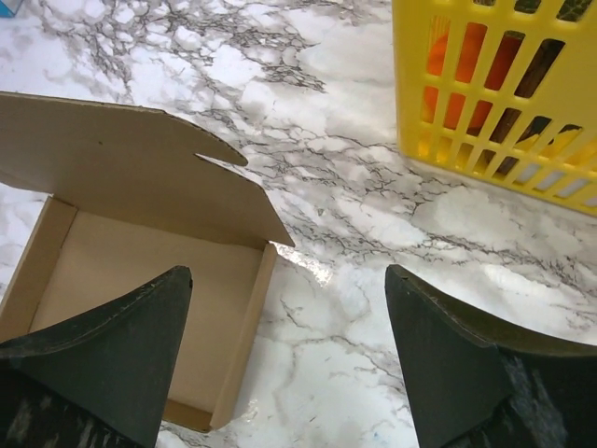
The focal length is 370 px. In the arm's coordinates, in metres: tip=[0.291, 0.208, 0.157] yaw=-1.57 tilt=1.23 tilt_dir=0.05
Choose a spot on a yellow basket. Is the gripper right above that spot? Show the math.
Yellow basket: pixel (550, 165)
Where the gripper would land: (318, 314)
Error right in the image ≈ 0.153 m
Error up in the image ≈ 0.076 m
Image right, in the arm's axes = (cos(yaw), sin(yaw)) = (cos(-1.57), sin(-1.57)) = (0.001, -1.000)
Image up, in the arm's axes = (-sin(yaw), cos(yaw)) = (1.000, 0.001)
Move = error right × image right + error up × image up = 0.153 × (0.001, -1.000) + 0.076 × (1.000, 0.001) = (0.076, -0.153) m
New position = tip + move = (0.291, 0.208) + (0.076, -0.153) = (0.367, 0.055) m
Distance to move = √(0.076² + (-0.153)²) = 0.171 m
Lined up (within 0.02 m)? 0.171 ≥ 0.02, so no
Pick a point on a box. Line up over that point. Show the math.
Box: pixel (137, 205)
Where the gripper would land: (318, 314)
Error right in the image ≈ -0.123 m
Error up in the image ≈ 0.073 m
Image right, in the arm's axes = (cos(yaw), sin(yaw)) = (cos(-1.57), sin(-1.57)) = (0.001, -1.000)
Image up, in the arm's axes = (-sin(yaw), cos(yaw)) = (1.000, 0.001)
Move = error right × image right + error up × image up = -0.123 × (0.001, -1.000) + 0.073 × (1.000, 0.001) = (0.073, 0.123) m
New position = tip + move = (0.291, 0.208) + (0.073, 0.123) = (0.364, 0.331) m
Distance to move = √(0.073² + 0.123²) = 0.143 m
Lined up before moving (within 0.02 m)? 0.143 ≥ 0.02, so no
